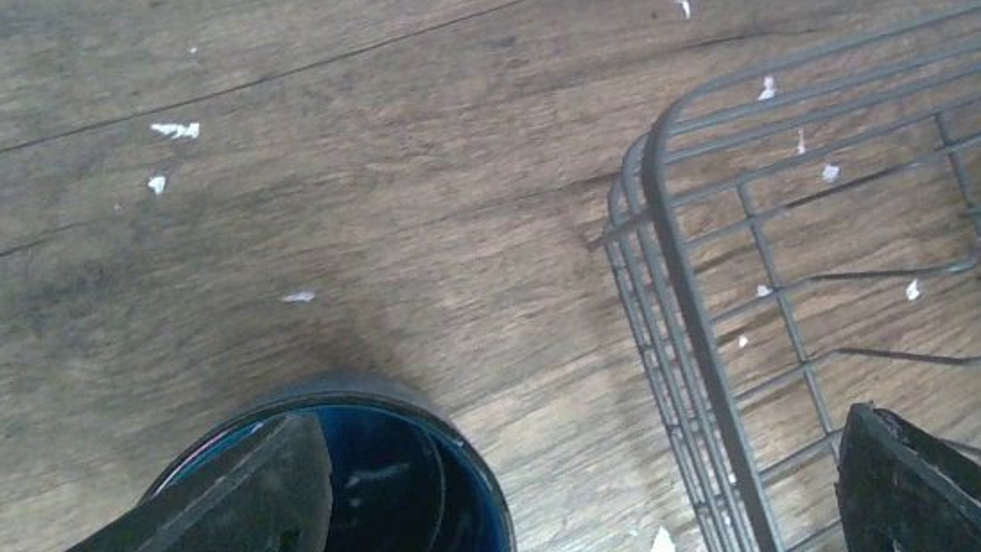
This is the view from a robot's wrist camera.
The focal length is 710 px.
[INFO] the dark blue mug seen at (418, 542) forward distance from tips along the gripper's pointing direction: 10 centimeters
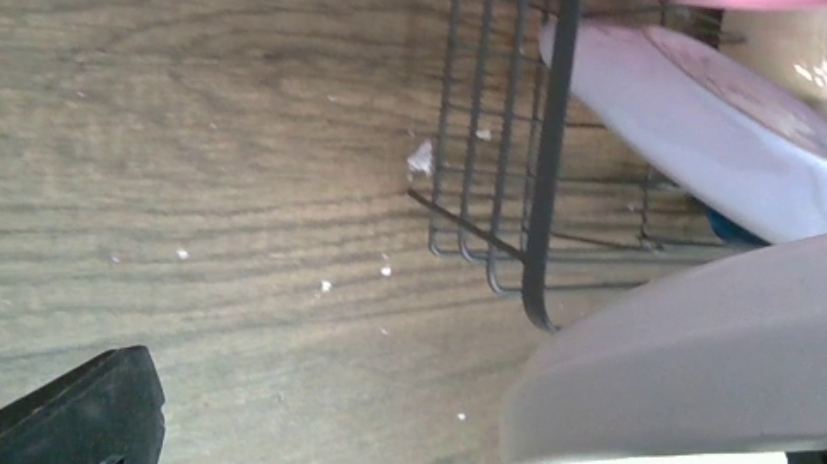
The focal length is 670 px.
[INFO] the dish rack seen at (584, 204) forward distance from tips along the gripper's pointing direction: 30 centimeters
